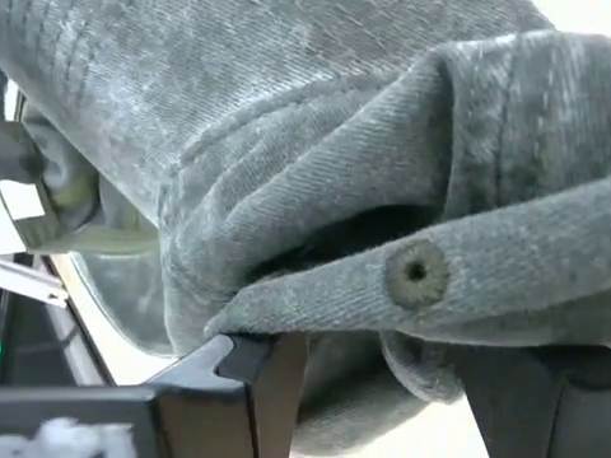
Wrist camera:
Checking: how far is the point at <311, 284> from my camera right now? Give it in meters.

About 0.069 m from the camera.

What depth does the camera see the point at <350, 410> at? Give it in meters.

0.109 m or so.

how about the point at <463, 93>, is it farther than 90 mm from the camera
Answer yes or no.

No

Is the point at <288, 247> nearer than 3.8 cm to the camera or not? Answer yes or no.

No

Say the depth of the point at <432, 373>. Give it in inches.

Roughly 3.5 in.

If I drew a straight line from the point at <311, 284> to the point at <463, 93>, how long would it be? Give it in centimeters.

Somewhere around 4.0 cm.

